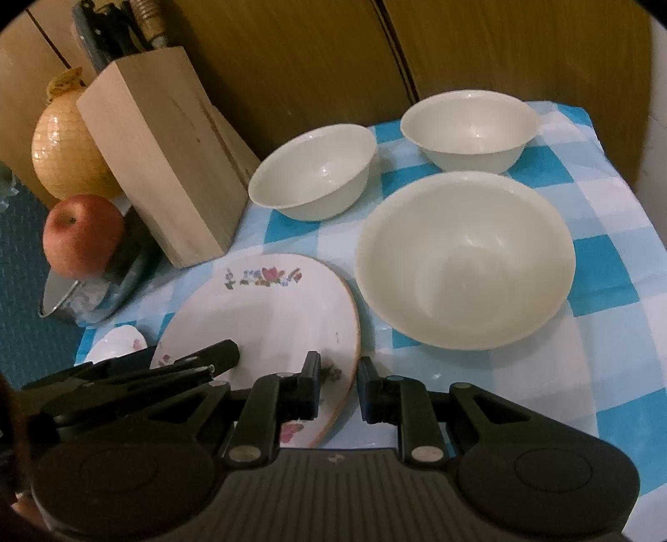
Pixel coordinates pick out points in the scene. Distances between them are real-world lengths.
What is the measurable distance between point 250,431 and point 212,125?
12.37 inches

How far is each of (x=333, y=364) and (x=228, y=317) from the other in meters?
0.096

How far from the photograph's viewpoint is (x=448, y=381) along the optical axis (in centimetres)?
15.2

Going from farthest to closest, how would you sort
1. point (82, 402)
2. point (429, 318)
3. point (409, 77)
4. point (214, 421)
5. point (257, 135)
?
point (257, 135), point (409, 77), point (429, 318), point (82, 402), point (214, 421)

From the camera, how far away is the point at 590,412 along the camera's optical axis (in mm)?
109

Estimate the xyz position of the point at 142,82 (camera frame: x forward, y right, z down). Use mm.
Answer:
(180, -162, -175)

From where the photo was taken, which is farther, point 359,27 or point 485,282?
point 359,27

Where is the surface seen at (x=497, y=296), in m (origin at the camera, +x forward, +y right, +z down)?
(0.165, 0.095, 0.004)

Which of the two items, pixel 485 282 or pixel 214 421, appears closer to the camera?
pixel 214 421

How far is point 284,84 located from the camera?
289mm

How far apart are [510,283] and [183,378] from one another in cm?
18.8

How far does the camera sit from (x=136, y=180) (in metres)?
0.228

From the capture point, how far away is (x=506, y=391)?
136 millimetres

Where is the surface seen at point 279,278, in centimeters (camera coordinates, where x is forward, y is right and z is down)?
(20.9, -3.8, -0.8)

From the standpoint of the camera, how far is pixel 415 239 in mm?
182

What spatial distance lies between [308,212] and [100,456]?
0.698 feet

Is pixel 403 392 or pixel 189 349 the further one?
pixel 189 349

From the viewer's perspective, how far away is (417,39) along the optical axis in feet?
0.756

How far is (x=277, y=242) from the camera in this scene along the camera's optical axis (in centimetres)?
26.5

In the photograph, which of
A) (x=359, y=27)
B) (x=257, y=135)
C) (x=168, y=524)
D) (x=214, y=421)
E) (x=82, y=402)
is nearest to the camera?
(x=168, y=524)

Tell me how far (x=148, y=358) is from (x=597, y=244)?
1.122 ft

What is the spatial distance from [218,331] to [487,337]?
0.559 feet

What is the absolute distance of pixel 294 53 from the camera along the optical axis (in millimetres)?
258
